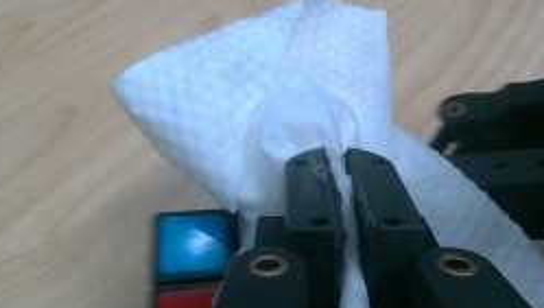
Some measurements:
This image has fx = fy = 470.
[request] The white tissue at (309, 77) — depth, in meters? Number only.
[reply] 0.103
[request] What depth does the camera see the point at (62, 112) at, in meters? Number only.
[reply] 0.205
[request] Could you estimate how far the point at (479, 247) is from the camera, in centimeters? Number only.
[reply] 9.1
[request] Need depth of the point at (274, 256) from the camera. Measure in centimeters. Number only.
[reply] 6.9
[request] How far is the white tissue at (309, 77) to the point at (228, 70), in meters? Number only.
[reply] 0.017
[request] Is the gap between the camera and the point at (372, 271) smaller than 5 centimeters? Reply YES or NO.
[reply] NO.
